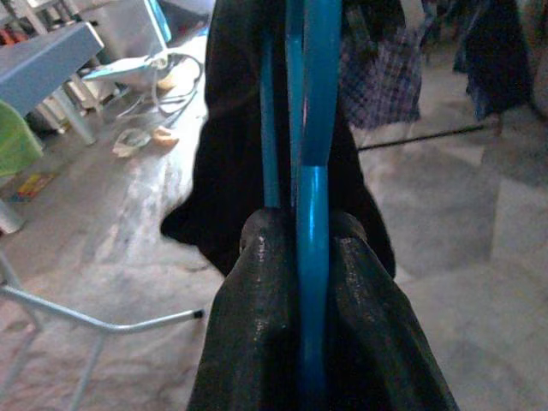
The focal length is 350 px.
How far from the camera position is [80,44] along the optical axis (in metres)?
0.531

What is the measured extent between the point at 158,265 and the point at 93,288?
0.227 meters

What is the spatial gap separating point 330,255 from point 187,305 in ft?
3.247

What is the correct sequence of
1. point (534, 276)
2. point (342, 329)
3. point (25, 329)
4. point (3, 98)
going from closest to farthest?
point (342, 329)
point (3, 98)
point (534, 276)
point (25, 329)

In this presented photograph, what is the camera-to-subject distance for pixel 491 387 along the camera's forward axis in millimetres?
681

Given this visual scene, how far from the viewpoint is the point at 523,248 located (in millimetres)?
872

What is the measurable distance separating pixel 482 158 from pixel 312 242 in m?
1.242

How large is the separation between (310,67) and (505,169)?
1.209 meters

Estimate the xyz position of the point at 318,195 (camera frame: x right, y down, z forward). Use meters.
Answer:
(0.008, -0.002, 0.072)

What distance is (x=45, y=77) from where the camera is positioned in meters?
0.460

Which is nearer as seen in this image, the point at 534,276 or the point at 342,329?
the point at 342,329

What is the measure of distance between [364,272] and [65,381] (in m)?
1.114

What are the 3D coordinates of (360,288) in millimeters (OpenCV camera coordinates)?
(15, 15, 62)

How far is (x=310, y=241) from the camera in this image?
0.226 feet

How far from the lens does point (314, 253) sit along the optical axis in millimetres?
68

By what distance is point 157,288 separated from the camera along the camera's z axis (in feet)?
3.458

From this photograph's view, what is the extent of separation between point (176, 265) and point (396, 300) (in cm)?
110.9

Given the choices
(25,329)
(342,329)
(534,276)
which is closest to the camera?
(342,329)

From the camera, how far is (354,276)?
0.065 metres

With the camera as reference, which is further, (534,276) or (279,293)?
(534,276)

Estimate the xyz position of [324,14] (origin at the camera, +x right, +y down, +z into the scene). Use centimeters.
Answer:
(0.9, -3.5, 6.5)

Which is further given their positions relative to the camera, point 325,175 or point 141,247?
point 141,247

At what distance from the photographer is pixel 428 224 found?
3.225 feet
